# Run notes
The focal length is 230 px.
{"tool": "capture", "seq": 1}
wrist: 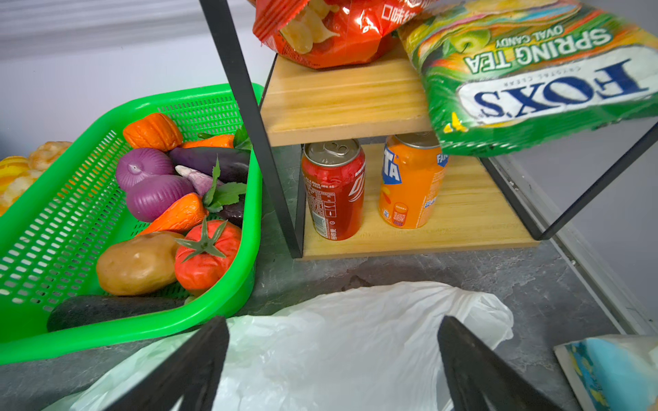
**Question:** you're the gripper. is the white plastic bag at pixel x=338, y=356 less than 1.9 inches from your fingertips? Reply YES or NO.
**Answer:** NO.

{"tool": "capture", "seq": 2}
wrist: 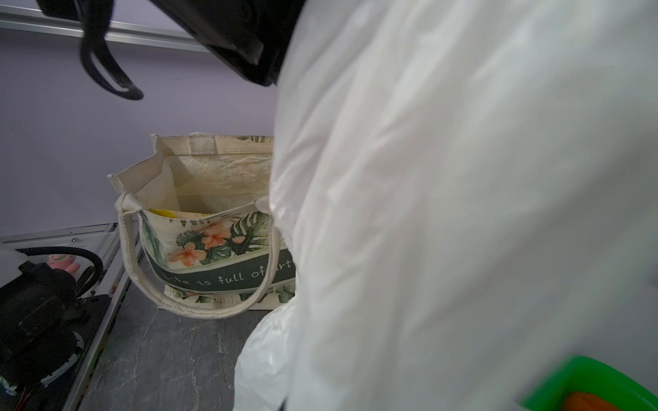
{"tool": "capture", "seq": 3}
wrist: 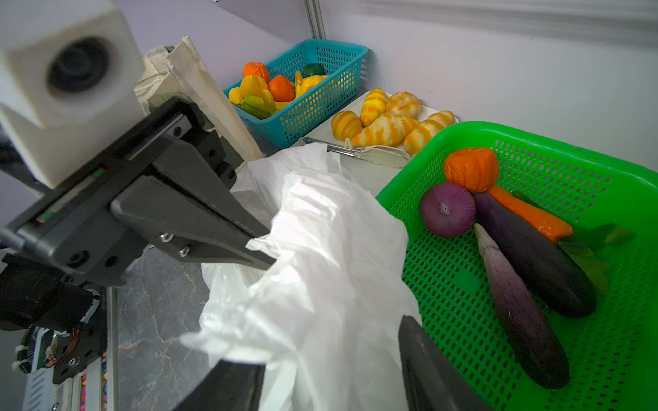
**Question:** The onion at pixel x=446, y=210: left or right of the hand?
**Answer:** Right.

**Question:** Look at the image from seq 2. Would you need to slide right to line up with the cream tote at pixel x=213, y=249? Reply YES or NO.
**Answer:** NO.

